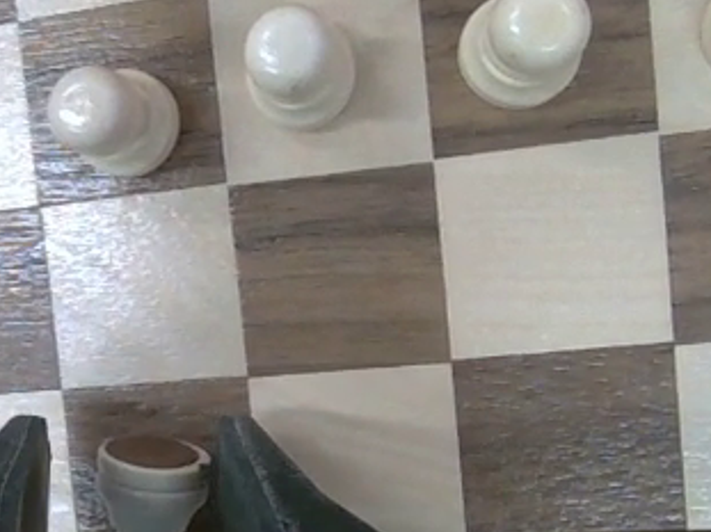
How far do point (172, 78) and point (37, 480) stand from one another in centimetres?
6.7

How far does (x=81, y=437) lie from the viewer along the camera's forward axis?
156mm

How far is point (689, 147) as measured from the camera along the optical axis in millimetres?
152

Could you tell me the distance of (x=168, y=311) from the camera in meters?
0.15

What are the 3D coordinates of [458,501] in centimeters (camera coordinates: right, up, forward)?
(1.5, -3.6, 15.5)

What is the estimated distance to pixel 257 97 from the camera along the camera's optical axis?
0.473 feet

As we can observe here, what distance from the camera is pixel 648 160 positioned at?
5.98 inches

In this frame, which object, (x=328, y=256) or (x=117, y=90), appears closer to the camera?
(x=117, y=90)

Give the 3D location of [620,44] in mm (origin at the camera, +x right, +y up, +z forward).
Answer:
(36, 31, 151)

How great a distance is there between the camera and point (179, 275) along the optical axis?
0.15m

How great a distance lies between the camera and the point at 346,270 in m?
0.15

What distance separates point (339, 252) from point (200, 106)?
0.03 metres

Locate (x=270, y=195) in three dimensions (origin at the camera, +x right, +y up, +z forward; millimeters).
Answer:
(-13, 11, 153)

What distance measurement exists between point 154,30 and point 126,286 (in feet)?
0.13

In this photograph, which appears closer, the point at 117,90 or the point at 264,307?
the point at 117,90

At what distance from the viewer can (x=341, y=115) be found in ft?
0.50

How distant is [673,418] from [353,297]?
0.05 metres

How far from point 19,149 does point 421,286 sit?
6.7 cm

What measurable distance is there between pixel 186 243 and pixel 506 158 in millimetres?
49

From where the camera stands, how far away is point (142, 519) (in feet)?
0.43
